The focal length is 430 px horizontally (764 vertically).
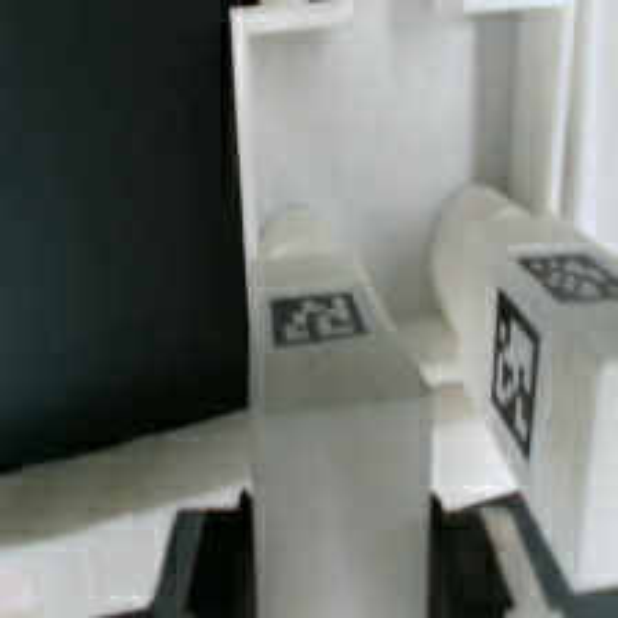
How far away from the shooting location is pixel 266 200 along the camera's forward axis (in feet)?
0.525

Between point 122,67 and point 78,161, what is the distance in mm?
25

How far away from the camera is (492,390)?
130 mm

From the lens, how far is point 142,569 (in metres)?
0.151

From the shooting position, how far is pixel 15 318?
162 mm

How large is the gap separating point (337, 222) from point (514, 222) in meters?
0.060

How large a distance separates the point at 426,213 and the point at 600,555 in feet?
0.298

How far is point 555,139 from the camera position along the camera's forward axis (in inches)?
5.48

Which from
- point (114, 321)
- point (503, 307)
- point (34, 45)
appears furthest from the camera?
point (114, 321)

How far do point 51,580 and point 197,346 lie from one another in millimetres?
66

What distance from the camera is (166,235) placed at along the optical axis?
0.161m

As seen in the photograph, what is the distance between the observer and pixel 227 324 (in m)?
0.169

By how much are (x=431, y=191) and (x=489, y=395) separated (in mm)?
52

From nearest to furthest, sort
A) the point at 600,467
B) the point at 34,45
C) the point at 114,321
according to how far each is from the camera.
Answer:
the point at 600,467, the point at 34,45, the point at 114,321

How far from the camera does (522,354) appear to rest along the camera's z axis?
11.4 centimetres

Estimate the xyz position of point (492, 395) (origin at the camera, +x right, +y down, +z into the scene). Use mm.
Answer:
(53, 15, 130)

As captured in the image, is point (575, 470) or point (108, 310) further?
point (108, 310)

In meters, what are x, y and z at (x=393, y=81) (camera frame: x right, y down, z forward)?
(0.029, -0.045, 0.156)

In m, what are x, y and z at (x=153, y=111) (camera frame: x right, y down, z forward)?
(-0.056, -0.038, 0.152)

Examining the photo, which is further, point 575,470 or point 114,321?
point 114,321

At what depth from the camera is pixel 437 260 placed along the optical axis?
16.7cm

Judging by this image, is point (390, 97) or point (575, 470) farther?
point (390, 97)

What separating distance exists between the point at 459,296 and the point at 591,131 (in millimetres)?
49
